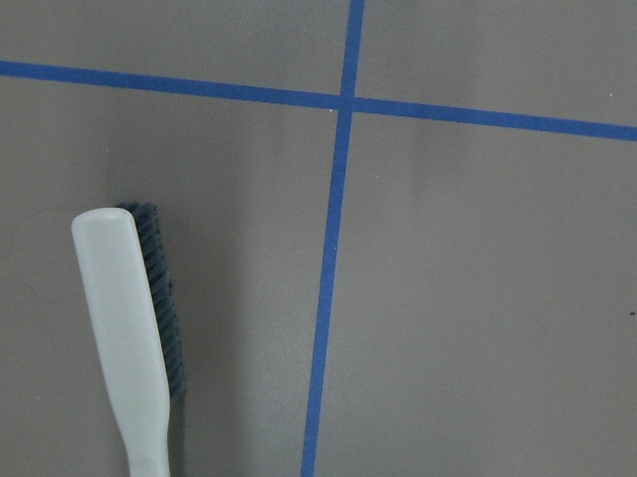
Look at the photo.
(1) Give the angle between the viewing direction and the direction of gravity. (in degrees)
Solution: 6
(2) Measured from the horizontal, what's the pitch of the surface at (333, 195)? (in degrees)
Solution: 0
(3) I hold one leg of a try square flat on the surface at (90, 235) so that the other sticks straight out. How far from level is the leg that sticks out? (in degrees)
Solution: 84
